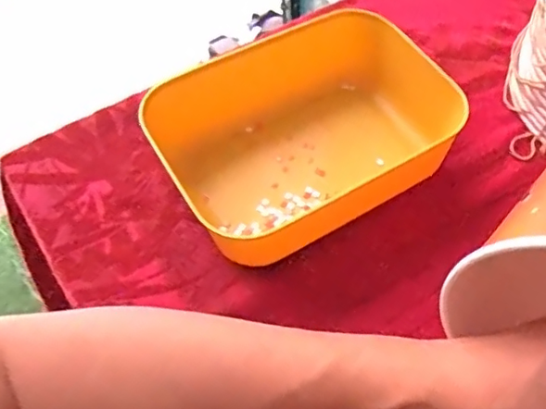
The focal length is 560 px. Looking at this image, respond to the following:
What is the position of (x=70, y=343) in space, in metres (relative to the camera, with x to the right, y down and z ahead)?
(-0.096, 0.067, 0.284)

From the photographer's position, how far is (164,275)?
1.220 ft

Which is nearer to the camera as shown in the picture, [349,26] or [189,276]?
[189,276]

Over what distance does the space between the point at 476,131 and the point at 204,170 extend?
0.205 meters

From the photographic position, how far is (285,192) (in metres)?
0.400

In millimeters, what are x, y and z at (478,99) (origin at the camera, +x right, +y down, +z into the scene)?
(165, -85, 434)

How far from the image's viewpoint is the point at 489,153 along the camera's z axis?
399 millimetres

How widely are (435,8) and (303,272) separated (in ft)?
0.926

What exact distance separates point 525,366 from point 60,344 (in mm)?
217

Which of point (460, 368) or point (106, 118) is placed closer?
point (460, 368)

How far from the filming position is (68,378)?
0.905 feet

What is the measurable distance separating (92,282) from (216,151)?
12.3 cm

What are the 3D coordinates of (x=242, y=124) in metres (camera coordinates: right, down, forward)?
(-0.022, -0.060, 0.427)

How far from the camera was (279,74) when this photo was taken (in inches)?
16.67

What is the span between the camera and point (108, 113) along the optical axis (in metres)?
0.458

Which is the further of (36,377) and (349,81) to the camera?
(349,81)

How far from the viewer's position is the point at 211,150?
41.5cm

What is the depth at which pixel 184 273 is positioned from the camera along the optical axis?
37.2 centimetres

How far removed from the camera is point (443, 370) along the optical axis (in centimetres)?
24.7

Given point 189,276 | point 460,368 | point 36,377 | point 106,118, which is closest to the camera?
point 460,368

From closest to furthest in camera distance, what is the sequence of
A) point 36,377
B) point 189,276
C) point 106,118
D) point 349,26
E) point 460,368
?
point 460,368
point 36,377
point 189,276
point 349,26
point 106,118

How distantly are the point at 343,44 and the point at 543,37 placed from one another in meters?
0.144

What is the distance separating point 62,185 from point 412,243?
0.250m
